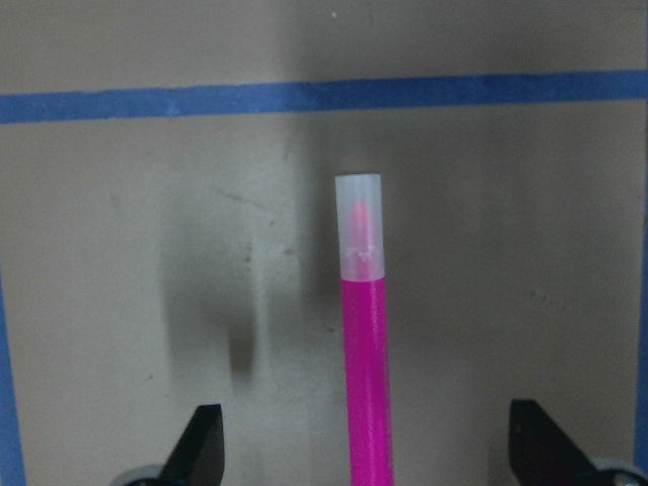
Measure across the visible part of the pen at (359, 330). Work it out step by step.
True span: about 1.5 cm
Edges: (344, 331), (386, 329)
Apparent span = sqrt((386 - 344)^2 + (331 - 329)^2) = 42 px
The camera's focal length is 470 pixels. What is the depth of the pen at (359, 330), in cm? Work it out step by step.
Depth = focal length * true span / apparent span = 470 * 1.5 / 42 = 16.8 cm
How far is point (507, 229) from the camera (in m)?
0.16
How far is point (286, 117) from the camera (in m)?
0.16
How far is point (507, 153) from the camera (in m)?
0.16
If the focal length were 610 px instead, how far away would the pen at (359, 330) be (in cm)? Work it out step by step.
Depth = focal length * true span / apparent span = 610 * 1.5 / 42 = 21.8 cm
